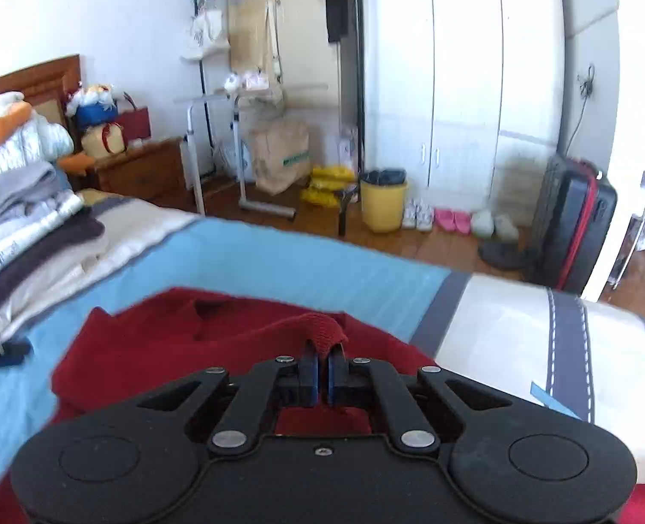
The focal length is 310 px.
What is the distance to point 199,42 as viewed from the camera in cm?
138.8

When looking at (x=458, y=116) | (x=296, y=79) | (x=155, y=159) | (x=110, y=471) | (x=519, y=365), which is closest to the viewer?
(x=110, y=471)

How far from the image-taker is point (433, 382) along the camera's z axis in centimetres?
8.1

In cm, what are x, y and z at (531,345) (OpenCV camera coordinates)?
(23.2, 8.9, 29.2)

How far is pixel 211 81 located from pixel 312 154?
32.60 inches

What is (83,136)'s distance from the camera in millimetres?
983

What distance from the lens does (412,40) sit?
4.166 feet

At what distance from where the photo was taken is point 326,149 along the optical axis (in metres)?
1.81

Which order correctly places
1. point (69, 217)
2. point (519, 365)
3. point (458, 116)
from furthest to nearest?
point (458, 116), point (69, 217), point (519, 365)

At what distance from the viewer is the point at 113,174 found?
1.03m

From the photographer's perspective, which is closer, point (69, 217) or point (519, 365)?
point (519, 365)

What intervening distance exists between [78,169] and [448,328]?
1.28m

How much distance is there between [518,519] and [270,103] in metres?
2.00

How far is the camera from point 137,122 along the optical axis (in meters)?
1.23

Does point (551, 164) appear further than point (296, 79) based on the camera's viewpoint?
No

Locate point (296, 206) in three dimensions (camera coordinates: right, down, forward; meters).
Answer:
(-0.141, -0.302, 1.737)

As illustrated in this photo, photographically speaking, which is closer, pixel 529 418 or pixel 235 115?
pixel 529 418

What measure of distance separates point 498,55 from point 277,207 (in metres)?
1.41

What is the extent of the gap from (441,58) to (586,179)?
0.97m

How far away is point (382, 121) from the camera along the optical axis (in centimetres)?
154.7

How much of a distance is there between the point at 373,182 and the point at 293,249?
1.00m

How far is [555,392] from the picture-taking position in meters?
0.23

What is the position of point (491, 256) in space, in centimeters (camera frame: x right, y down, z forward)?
(73.3, -3.3, 126.0)
